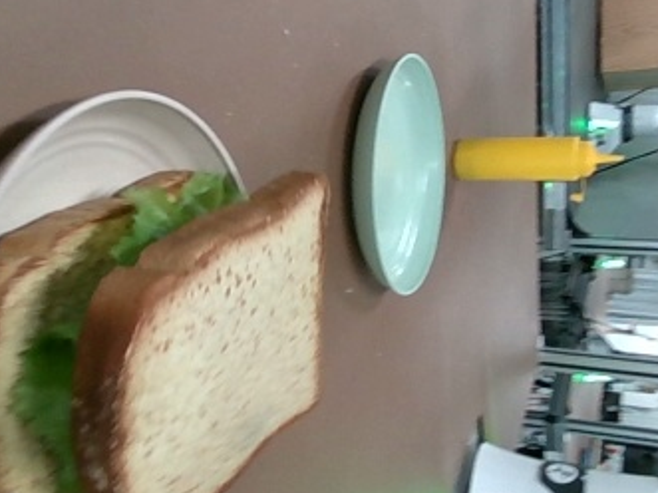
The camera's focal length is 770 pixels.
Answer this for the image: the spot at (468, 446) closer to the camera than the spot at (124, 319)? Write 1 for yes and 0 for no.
0
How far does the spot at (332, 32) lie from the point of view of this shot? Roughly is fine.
541 mm
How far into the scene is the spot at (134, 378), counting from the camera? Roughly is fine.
237 mm
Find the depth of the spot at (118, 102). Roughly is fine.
294 mm
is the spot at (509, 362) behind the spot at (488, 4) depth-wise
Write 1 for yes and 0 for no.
1
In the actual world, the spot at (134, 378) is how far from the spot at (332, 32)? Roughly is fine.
364 mm
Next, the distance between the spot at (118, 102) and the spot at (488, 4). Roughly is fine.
858 mm
